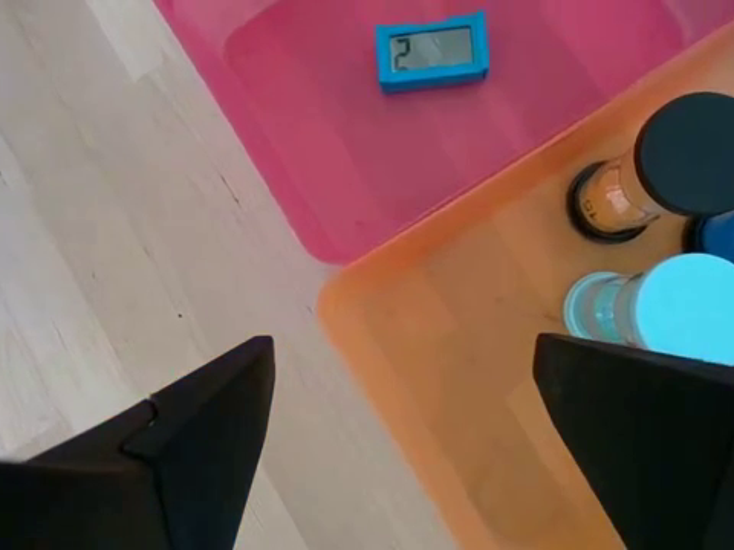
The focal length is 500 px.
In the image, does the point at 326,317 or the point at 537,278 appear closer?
the point at 326,317

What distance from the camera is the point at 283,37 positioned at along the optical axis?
12.13 inches

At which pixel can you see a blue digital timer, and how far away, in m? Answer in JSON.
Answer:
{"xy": [431, 51], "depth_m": 0.284}

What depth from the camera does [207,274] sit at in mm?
304

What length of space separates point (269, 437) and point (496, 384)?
0.445 feet

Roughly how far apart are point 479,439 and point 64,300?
0.268m

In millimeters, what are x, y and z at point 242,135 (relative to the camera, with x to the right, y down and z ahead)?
(-77, -87, 307)

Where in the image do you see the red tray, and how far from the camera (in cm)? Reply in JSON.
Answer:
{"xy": [323, 139], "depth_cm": 30.2}

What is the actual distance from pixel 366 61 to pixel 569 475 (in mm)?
268

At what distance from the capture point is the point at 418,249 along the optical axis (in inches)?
11.09

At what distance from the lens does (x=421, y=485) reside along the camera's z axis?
28.3 cm

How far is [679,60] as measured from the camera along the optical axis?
8.59 inches

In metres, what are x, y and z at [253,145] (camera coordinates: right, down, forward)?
(-0.070, -0.080, 0.306)

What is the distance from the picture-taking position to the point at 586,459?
89 millimetres

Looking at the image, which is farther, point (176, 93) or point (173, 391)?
point (176, 93)

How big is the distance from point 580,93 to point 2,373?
15.55 inches

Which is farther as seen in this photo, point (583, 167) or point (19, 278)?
point (19, 278)

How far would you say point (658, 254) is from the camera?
27.6 centimetres

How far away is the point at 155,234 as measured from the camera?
0.309 metres

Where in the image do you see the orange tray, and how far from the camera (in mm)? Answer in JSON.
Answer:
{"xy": [490, 384], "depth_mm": 282}
